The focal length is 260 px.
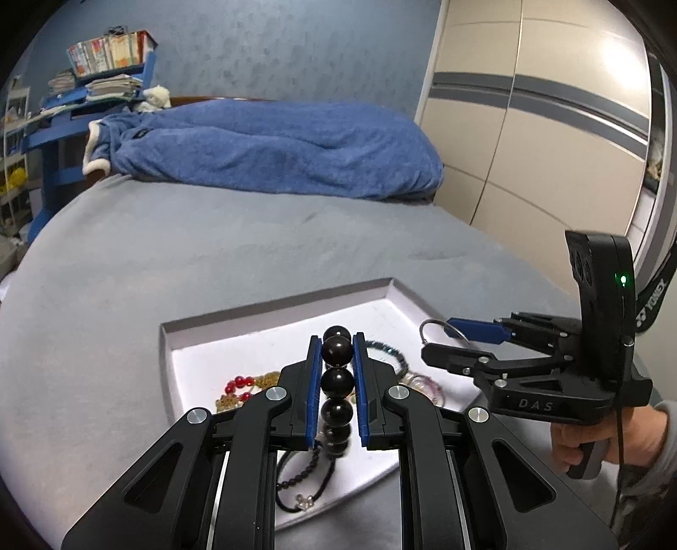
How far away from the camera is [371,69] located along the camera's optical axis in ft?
4.585

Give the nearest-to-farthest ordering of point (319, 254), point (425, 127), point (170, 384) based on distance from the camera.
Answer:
point (170, 384) → point (319, 254) → point (425, 127)

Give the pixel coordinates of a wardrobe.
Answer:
(542, 127)

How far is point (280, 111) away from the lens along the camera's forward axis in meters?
0.920

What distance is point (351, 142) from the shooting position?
93.2 cm

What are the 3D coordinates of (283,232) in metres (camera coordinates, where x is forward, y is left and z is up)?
(0.505, 0.110, 0.093)

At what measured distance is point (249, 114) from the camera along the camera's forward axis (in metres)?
0.869

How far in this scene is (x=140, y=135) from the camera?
0.608 metres

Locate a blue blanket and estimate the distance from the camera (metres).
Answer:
[271, 148], 0.787 metres

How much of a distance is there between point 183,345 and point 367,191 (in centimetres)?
83.7

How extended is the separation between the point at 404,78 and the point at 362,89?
384mm

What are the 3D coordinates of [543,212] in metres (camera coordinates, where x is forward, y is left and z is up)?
(1.006, -1.055, 0.347)

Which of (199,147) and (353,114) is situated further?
(353,114)

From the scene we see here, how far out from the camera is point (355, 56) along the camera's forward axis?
1.305 metres

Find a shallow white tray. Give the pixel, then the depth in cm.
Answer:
(271, 334), 26.8 cm

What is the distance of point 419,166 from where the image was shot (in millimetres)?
914

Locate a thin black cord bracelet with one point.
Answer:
[304,476]

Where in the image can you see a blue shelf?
(81, 96)

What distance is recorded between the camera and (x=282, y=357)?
0.246m

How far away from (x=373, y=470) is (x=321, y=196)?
80.8 centimetres

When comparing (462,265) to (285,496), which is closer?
(285,496)

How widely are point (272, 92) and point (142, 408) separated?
1.731m

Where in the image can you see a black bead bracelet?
[337, 383]
